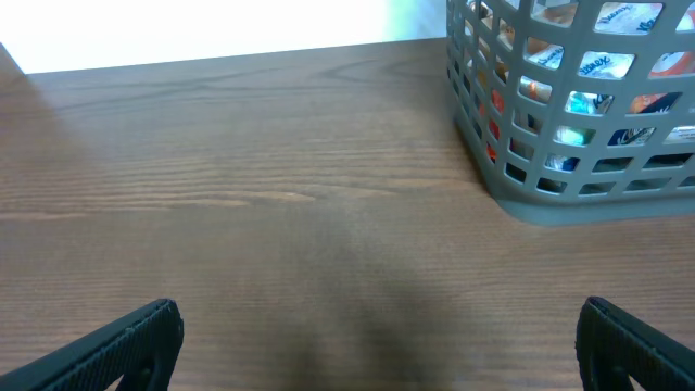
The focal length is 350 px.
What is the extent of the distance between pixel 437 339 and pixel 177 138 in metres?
0.36

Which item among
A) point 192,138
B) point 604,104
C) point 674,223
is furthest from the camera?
point 192,138

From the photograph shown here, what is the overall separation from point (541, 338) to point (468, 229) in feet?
0.31

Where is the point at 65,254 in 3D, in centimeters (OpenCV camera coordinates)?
(-24.5, 5.1, 30.1)

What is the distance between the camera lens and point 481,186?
12.69 inches

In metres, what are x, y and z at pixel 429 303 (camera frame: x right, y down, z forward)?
(0.056, 0.075, 0.245)

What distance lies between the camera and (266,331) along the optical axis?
0.785 feet

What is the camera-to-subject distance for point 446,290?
0.824 feet

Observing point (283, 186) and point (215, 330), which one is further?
point (283, 186)

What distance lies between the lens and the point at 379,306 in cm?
24.6

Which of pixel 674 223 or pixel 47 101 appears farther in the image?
pixel 47 101

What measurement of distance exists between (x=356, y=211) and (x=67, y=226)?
0.887 feet

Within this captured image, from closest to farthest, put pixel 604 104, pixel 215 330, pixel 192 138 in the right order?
pixel 604 104, pixel 215 330, pixel 192 138

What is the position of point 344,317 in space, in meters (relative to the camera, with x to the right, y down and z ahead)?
(-0.003, 0.084, 0.243)

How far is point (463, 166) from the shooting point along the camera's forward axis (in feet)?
1.13

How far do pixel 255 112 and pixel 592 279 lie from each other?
0.39 m

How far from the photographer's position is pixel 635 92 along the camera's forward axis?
0.620 ft

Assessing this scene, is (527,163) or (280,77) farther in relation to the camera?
(280,77)

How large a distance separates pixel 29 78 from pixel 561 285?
2.651ft

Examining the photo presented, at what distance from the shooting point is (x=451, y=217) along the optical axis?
0.980ft

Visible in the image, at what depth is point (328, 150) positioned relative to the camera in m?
0.38

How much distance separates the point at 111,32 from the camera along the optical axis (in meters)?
0.56

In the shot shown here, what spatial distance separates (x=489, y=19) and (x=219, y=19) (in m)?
0.46
